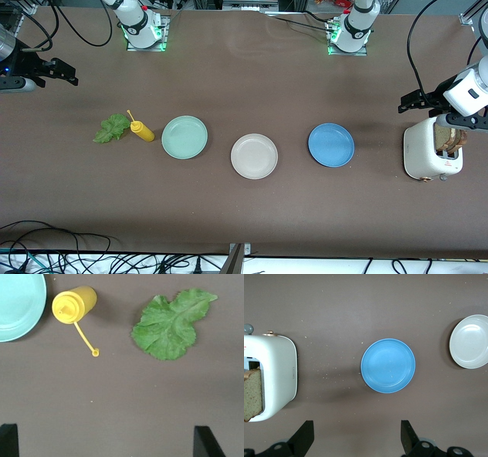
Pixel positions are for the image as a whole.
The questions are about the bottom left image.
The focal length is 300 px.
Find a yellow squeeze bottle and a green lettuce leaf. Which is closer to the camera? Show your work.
Yellow squeeze bottle: pixel (73, 306), depth ≈ 41.6 cm
Green lettuce leaf: pixel (174, 324), depth ≈ 55.7 cm
Compare the depths: 41.6 < 55.7
Answer: yellow squeeze bottle
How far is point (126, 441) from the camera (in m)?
0.628
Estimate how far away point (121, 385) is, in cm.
60.2
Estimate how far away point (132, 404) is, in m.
0.610
